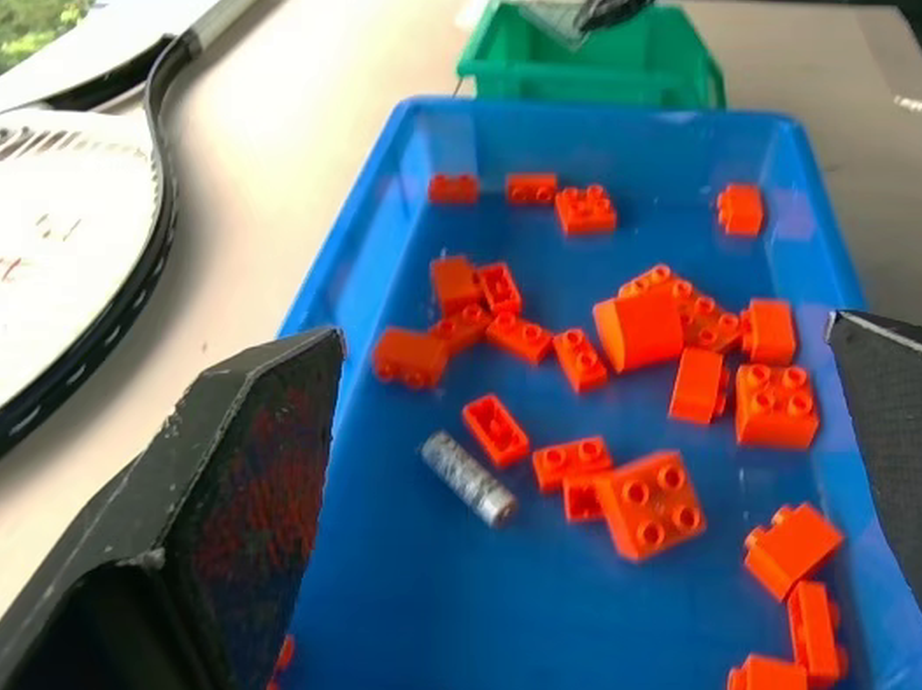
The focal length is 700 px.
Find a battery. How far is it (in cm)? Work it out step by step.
Location: (493, 503)
Endpoints: (426, 440), (509, 518)
Size in the image = √((509 - 426)² + (518 - 440)²) = 114 px
Physical size ≈ 4.5 cm
Depth = focal length · physical size / size in the image = 700 · 4.5 / 114 = 27.6 cm
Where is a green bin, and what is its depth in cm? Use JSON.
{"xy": [656, 41], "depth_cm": 44.4}
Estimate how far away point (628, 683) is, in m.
0.221
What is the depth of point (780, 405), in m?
0.275
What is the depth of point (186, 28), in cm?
53.7
